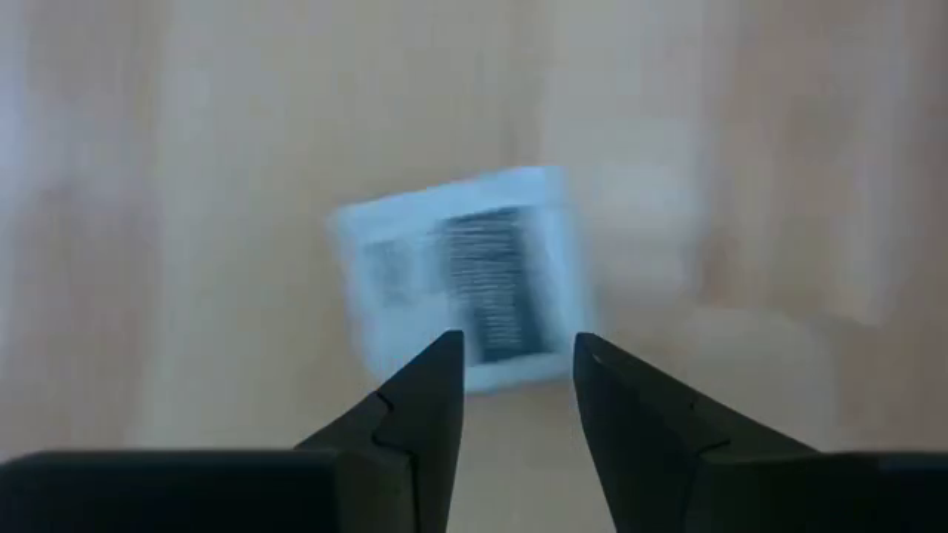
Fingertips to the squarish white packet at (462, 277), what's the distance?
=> 0.024 metres
